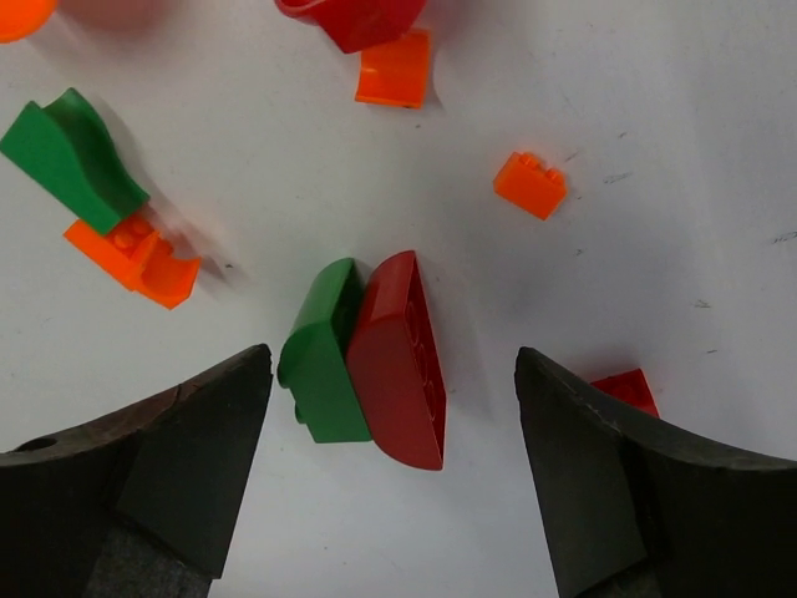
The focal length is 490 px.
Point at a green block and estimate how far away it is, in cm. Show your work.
Position in the image: (59, 142)
Edge pixels: (52, 193), (106, 129)
Size in pixels = √((106 − 52)² + (193 − 129)²) = 84 px
Physical size ≈ 2.2 cm
Depth = focal length × physical size ÷ size in pixels = 490 × 2.2 ÷ 84 = 12.8 cm
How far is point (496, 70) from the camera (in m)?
0.114
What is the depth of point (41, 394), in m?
0.205
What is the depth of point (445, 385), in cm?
17.6
